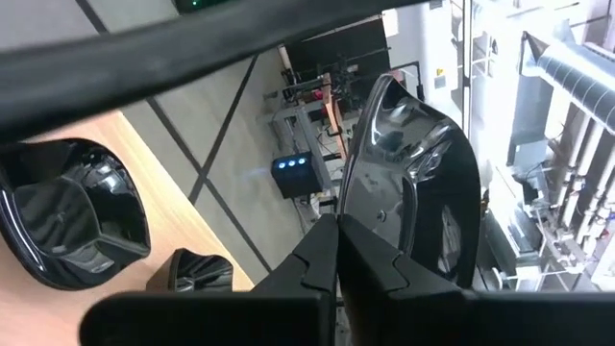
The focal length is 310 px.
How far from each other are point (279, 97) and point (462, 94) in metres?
2.373

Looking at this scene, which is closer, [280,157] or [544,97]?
[544,97]

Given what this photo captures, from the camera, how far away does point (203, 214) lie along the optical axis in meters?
2.194

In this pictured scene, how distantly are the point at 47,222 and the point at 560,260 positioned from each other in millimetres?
4564

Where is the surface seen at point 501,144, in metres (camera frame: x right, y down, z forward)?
(2.317, -0.383, 3.733)

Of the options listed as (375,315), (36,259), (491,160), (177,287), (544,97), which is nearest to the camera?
(375,315)

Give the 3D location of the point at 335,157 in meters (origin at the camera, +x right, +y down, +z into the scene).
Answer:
(0.332, -0.241, 3.935)

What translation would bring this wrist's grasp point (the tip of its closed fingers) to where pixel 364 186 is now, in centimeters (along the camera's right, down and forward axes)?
(1.1, -1.5, 1.0)

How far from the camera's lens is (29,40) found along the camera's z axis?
126.8 cm

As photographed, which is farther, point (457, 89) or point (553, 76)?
point (457, 89)

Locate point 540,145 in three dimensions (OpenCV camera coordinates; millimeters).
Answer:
(2580, -343, 3438)

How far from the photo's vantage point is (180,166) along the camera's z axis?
205.7cm

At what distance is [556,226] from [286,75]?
4.280 metres

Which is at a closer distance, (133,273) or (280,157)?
(133,273)

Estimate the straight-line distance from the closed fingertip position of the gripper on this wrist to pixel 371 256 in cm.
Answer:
3.6

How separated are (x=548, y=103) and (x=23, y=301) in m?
4.177

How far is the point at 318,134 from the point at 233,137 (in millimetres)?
1176

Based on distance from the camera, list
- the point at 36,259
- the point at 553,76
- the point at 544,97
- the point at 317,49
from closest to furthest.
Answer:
1. the point at 36,259
2. the point at 553,76
3. the point at 544,97
4. the point at 317,49

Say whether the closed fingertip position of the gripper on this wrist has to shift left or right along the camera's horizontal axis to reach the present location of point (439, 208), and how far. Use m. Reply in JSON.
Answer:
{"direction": "right", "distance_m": 0.048}

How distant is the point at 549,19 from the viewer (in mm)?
2838

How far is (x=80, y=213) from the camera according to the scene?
187 mm

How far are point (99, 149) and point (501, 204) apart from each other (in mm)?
4817

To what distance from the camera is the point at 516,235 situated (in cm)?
391.7

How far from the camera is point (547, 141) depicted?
3430 millimetres

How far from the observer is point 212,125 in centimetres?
263.0

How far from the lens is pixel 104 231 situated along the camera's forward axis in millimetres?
201

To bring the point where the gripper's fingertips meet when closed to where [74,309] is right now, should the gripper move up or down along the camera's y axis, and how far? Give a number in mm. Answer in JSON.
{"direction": "down", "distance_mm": 66}
